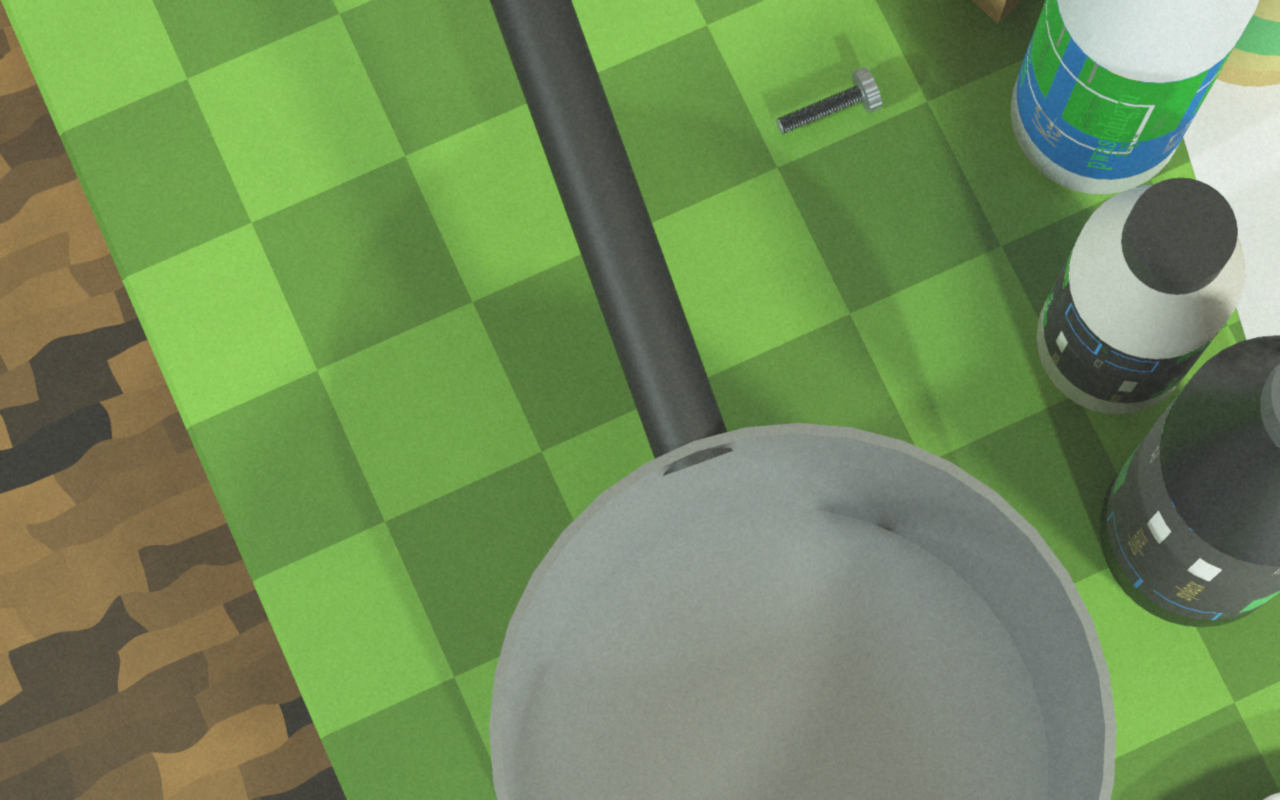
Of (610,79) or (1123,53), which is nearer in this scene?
(1123,53)

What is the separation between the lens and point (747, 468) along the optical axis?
820 millimetres

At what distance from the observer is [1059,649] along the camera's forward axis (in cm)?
81.1

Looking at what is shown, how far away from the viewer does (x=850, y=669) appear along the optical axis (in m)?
0.862

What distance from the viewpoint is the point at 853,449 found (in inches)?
31.35

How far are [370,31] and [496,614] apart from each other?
7.69 inches

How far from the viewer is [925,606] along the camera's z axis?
0.866 m

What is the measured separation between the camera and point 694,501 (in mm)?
843

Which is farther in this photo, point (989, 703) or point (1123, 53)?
point (989, 703)

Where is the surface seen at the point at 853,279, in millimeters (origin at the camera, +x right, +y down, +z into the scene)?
(68, -38, 895)

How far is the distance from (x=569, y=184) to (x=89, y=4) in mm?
214

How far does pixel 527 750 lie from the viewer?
85.6cm

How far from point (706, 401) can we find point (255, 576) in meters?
0.170

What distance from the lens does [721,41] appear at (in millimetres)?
914

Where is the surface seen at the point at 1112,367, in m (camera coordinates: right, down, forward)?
(0.140, -0.010, 0.835)

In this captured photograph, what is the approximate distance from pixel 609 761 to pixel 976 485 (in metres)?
0.152

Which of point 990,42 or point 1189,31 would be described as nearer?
point 1189,31

